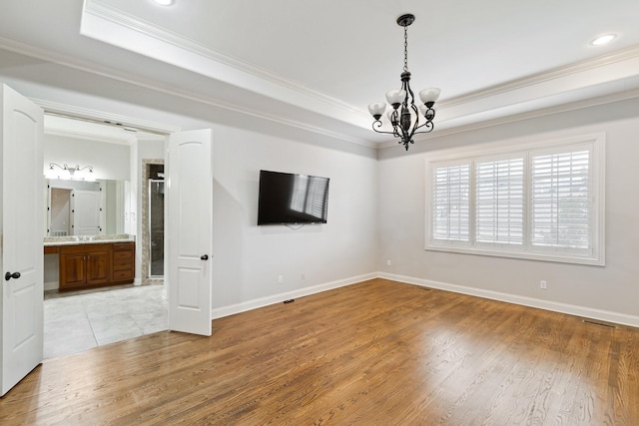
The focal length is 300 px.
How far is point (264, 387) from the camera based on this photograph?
248cm

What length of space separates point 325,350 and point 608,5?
4144 mm

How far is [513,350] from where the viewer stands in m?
3.15

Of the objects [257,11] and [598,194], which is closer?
[257,11]

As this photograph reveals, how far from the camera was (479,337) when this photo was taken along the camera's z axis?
3482mm

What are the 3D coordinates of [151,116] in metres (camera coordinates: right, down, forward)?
(-2.02, -1.16, 3.58)

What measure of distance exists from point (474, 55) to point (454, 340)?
3.28m

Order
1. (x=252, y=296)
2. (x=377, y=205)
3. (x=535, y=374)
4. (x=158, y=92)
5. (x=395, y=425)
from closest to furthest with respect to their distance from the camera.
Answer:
(x=395, y=425) → (x=535, y=374) → (x=158, y=92) → (x=252, y=296) → (x=377, y=205)

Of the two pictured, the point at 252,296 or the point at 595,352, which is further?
the point at 252,296

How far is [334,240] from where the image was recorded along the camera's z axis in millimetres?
5805

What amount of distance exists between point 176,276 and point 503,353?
380 centimetres

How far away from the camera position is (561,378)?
261 centimetres

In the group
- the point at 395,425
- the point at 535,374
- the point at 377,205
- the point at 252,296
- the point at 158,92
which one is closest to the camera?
the point at 395,425

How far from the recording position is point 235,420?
2080mm

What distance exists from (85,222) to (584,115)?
9042mm

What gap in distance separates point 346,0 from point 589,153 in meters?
3.98

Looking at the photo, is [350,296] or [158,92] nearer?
[158,92]

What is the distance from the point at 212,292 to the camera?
13.0 feet

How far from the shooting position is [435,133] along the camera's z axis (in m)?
5.63

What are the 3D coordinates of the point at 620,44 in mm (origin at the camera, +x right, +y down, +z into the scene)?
(3284, -1841, 3256)

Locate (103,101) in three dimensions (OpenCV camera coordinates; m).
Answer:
(-2.37, -1.22, 3.27)

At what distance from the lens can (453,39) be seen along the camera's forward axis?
10.2ft

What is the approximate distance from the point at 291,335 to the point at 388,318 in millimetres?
1407
